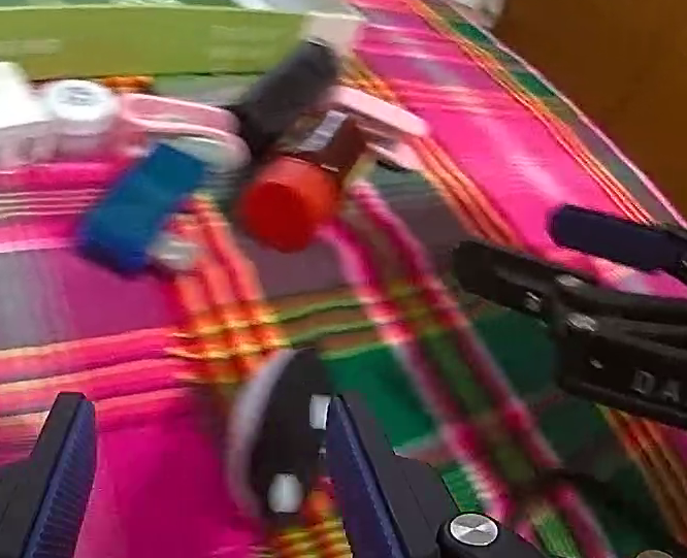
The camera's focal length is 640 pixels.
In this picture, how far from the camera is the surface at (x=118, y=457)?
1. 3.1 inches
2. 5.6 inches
2.
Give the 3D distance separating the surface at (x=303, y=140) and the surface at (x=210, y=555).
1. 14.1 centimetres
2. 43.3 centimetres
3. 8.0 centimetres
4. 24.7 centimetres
1.
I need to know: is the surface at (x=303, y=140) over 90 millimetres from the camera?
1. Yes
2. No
1.
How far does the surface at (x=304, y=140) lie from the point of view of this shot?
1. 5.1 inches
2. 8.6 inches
2.
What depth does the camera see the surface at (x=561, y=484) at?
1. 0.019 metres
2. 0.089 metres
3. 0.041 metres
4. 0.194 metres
4.
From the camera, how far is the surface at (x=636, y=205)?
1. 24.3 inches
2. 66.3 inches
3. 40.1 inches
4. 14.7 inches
4.
